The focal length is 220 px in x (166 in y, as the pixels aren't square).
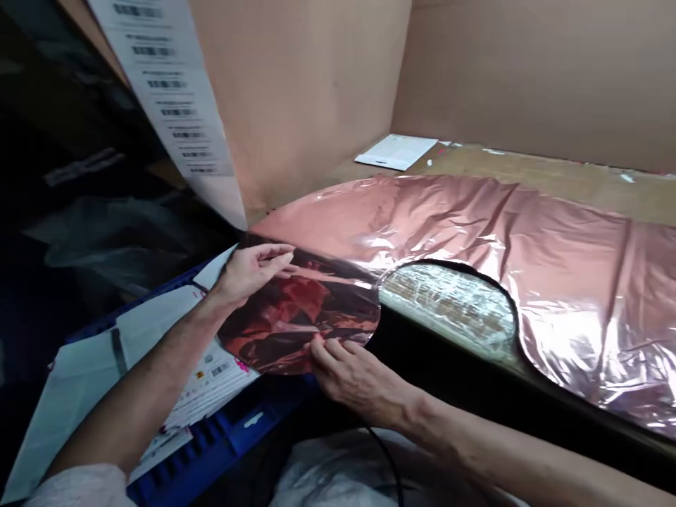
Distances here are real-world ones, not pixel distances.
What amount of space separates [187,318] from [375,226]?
0.348 meters

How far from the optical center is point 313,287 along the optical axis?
0.409 metres

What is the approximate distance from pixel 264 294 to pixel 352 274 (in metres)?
0.166

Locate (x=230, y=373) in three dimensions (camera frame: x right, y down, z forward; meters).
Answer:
(-0.148, 0.222, 0.288)

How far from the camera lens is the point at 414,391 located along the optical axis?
23.3 cm

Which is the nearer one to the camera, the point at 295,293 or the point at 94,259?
the point at 295,293

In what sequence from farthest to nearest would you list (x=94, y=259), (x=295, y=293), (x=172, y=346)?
1. (x=94, y=259)
2. (x=295, y=293)
3. (x=172, y=346)

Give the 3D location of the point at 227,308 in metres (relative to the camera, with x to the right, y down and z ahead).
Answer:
(-0.124, 0.082, 0.234)

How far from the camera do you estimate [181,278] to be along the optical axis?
1.547ft

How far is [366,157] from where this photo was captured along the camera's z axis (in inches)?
23.47

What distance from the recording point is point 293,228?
43.2 cm

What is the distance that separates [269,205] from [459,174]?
0.426 m

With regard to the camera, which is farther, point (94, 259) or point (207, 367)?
point (94, 259)

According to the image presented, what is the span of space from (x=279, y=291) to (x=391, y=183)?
39.3 centimetres

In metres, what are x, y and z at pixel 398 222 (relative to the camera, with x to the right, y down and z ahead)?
(0.110, -0.076, 0.434)

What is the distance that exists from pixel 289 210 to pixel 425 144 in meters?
0.450

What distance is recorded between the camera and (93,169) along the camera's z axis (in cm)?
125.4

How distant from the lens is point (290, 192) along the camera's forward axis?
0.527m

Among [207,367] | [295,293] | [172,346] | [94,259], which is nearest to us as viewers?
[172,346]

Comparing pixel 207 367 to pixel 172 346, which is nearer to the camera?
pixel 172 346

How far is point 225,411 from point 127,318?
26.2 cm

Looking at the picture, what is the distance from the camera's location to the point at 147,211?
70.4cm

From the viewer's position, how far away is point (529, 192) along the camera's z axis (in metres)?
0.468
